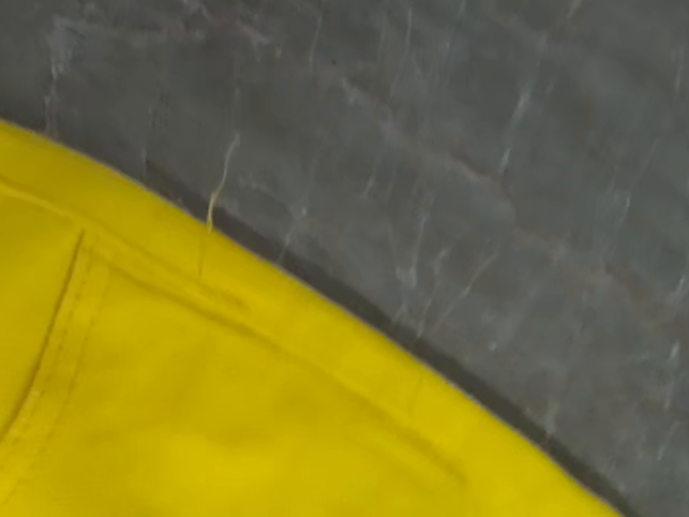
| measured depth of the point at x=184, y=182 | 18.2 cm |
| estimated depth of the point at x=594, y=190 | 23.7 cm |
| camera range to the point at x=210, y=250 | 17.9 cm |
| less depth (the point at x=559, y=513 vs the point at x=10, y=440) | The point at x=10, y=440 |
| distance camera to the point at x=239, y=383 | 18.1 cm |
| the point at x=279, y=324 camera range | 18.7 cm |
